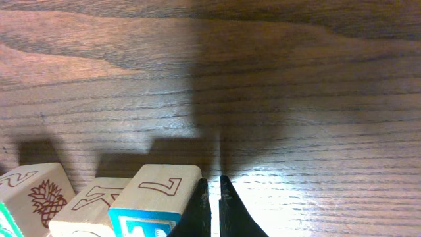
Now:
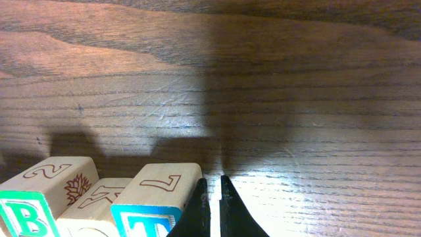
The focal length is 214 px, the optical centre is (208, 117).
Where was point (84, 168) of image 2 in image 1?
[51, 174]
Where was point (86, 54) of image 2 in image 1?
[42, 62]
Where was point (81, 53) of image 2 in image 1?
[37, 61]
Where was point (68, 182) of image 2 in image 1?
[33, 189]
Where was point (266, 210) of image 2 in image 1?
hidden
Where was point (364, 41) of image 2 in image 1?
[306, 39]
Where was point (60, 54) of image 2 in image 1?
[17, 63]
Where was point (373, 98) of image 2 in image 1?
[320, 94]
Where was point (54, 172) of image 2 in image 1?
[18, 180]
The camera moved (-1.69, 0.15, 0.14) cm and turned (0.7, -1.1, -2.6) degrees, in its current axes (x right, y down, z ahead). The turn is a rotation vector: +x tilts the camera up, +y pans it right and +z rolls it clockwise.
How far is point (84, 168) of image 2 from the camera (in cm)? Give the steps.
Match in image 1: (51, 174)
Lens distortion: small
Without the rotation = (51, 174) rotated by (-0.7, 1.1, 2.6) degrees = (54, 169)
Disparity in x = 54 − 84 = -30 px
Pixels from centre = 54 − 208 = -154 px
Depth = (focal length × move right − pixels from centre × move ahead) / disparity = (214 × (-1.69) − (-154) × 0.14) / (-30) = (-361.66 − (-21.56)) / (-30) = -340.1 / (-30) = 11.3 cm
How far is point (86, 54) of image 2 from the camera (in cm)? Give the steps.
Match in image 1: (42, 62)
Lens distortion: small
Without the rotation = (42, 62) rotated by (-0.7, 1.1, 2.6) degrees = (52, 58)
Disparity in x = 52 − 86 = -34 px
Pixels from centre = 52 − 208 = -156 px
Depth = (focal length × move right − pixels from centre × move ahead) / disparity = (214 × (-1.69) − (-156) × 0.14) / (-34) = (-361.66 − (-21.84)) / (-34) = -339.82 / (-34) = 10.0 cm
